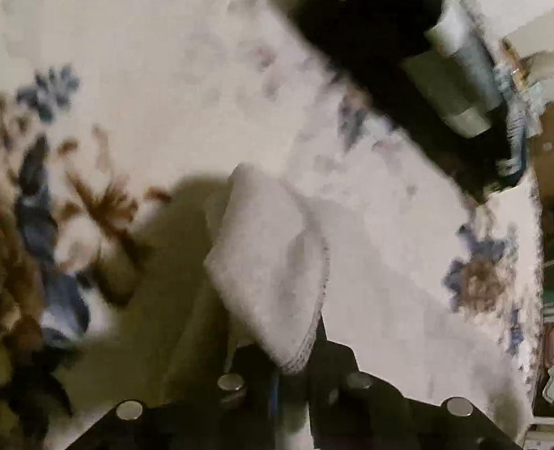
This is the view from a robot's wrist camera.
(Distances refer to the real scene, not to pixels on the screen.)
Distance (pixel (342,170), pixel (484,149)) ... 15.8cm
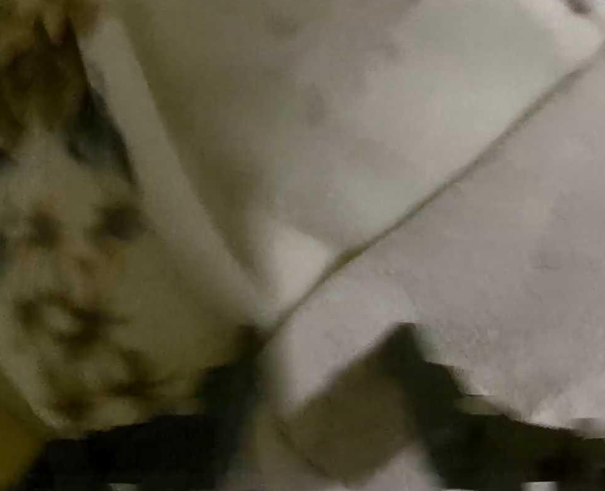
Distance (pixel (427,77), pixel (420,413)) ... 7.8cm
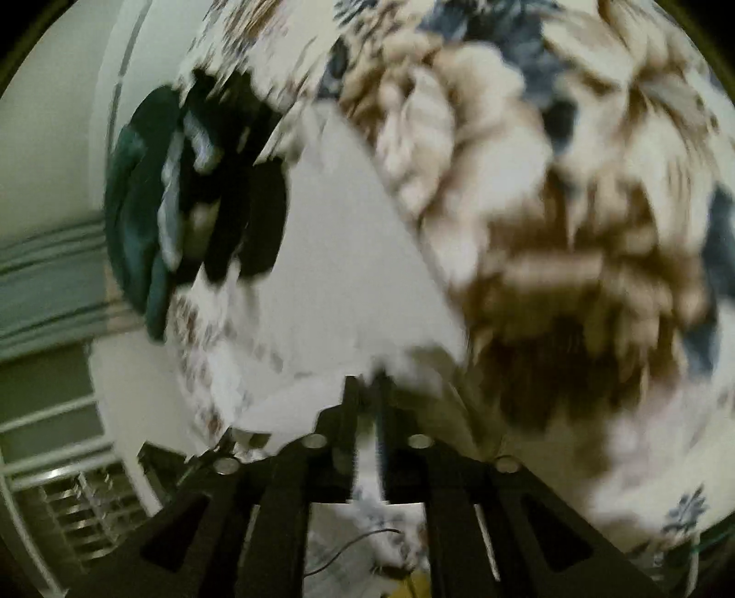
Distance (pixel (158,393), pixel (215,351)) ... 94.8cm
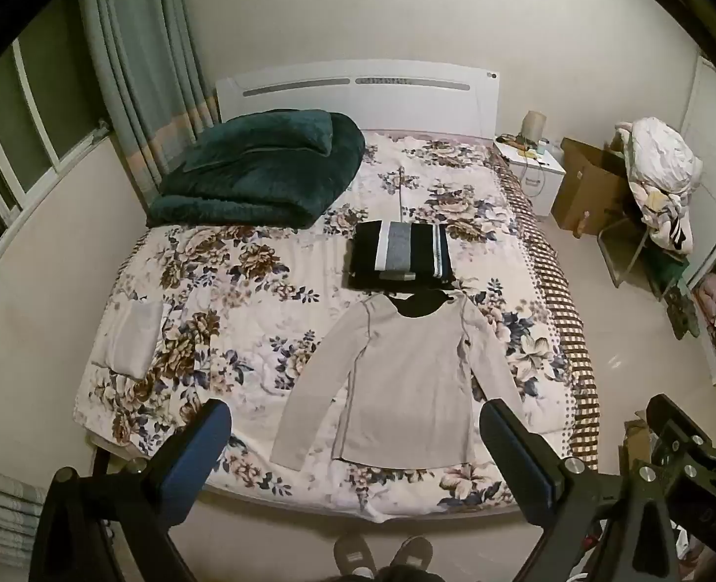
Distance (pixel (525,339), pixel (502,223)) ... 49.9cm
